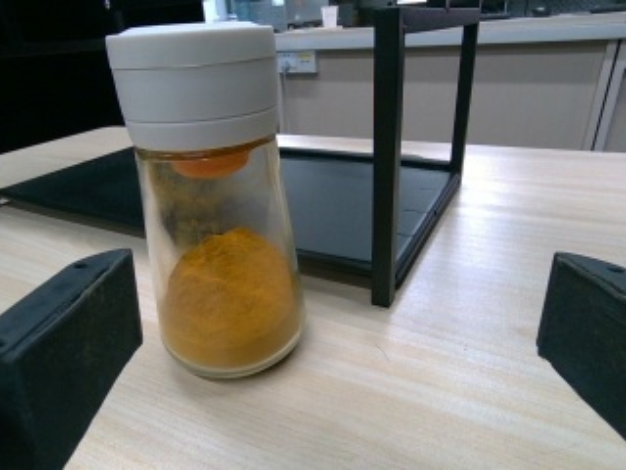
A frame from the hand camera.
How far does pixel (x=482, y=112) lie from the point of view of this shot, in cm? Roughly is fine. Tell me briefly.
140 cm or so.
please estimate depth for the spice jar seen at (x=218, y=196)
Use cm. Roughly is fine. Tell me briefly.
Maybe 15 cm.
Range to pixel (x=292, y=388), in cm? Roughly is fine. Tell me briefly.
18 cm.
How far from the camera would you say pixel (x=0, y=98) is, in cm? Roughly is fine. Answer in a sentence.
The camera is 109 cm from pixel (x=0, y=98).
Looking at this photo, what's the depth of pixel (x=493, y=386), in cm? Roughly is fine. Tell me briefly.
18 cm, roughly.
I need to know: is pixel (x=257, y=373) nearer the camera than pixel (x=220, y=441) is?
No
